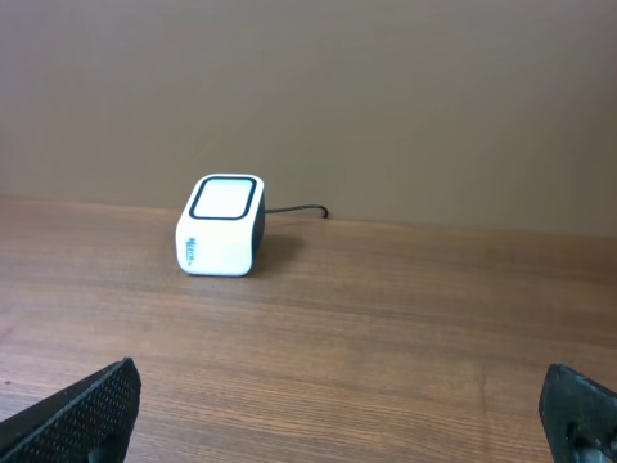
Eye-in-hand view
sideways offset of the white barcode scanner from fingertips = left by 14 centimetres
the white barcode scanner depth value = 48 centimetres
